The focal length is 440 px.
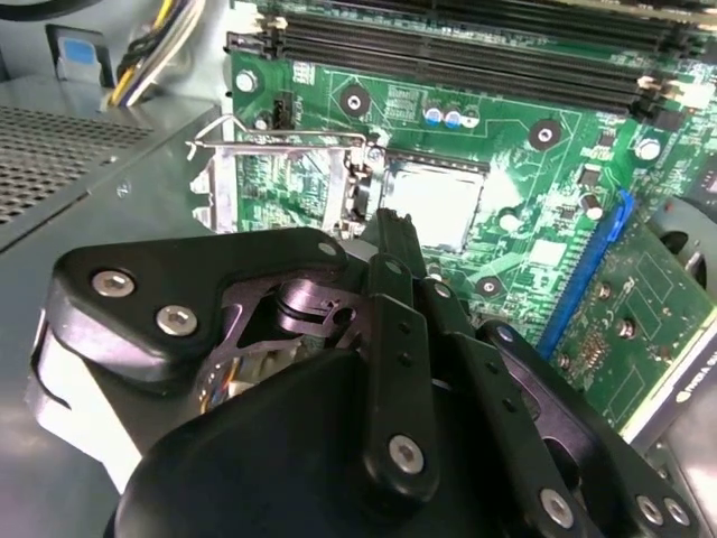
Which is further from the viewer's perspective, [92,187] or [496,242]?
[496,242]

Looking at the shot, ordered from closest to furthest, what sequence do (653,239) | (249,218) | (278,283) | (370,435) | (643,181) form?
(370,435) < (278,283) < (653,239) < (643,181) < (249,218)

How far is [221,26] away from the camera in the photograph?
0.571 ft

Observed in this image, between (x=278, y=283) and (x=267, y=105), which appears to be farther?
(x=267, y=105)

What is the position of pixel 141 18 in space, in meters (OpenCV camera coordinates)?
(-0.087, -0.100, 0.177)

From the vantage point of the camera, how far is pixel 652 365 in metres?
0.142

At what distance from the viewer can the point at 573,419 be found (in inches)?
3.86

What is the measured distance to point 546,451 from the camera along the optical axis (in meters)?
0.077

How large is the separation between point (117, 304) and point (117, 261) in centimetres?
1.1

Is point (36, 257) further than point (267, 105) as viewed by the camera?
No

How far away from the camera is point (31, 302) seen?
0.341 ft

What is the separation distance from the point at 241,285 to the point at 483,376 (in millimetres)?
53

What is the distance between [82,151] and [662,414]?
8.21 inches

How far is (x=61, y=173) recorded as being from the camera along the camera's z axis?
12.4 centimetres

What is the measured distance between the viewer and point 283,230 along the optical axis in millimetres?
111

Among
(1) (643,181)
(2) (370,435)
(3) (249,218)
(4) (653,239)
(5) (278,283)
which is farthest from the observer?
(3) (249,218)

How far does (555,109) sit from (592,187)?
0.037 metres

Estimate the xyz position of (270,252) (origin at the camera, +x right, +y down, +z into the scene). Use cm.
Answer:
(-2.0, -0.3, 10.0)

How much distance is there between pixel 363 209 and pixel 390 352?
4.78 inches

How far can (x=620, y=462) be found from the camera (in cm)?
8.8

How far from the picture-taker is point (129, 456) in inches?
2.48

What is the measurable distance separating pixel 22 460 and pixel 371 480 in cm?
10.2

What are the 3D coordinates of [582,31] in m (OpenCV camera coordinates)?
(0.075, -0.079, 0.147)
